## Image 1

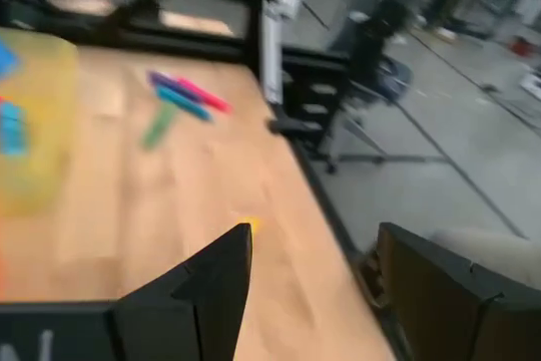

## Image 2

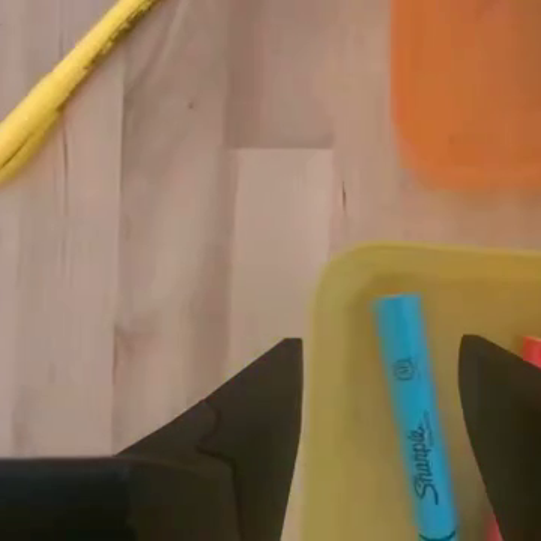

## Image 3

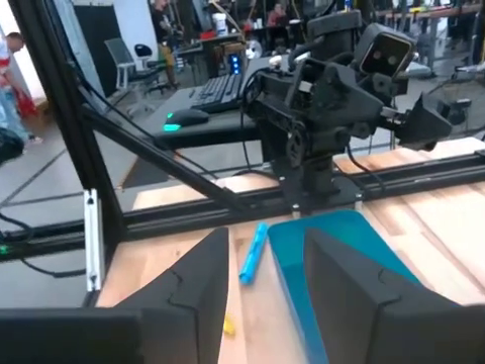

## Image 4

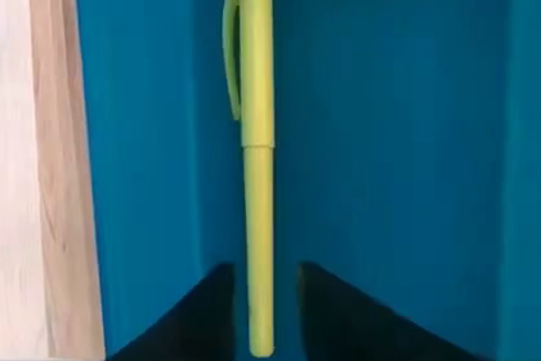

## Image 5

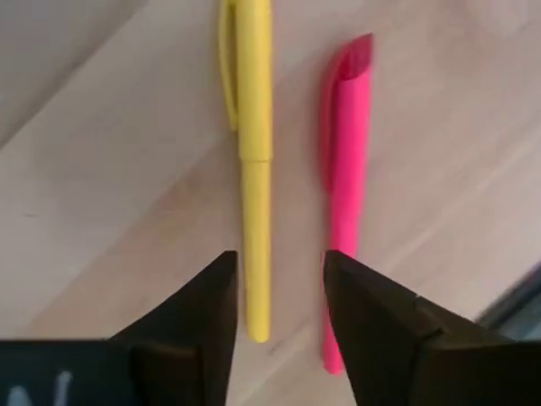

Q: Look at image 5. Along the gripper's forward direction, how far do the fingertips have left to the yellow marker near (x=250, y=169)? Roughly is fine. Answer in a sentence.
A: In the gripper's forward direction, the gap from the tips to the yellow marker near (x=250, y=169) measures 1 inch.
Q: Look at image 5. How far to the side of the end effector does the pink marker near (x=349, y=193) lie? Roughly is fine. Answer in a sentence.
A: Relative to the jaws, the side-to-side position of the pink marker near (x=349, y=193) is 1 inch right.
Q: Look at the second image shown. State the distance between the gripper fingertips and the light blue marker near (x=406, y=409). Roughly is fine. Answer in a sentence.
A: The gap from the gripper tips to the light blue marker near (x=406, y=409) is around 3 inches.
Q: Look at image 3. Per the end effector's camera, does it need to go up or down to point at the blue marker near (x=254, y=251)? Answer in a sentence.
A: In the wrist camera image, pointing straight at the blue marker near (x=254, y=251) requires the gripper to move down.
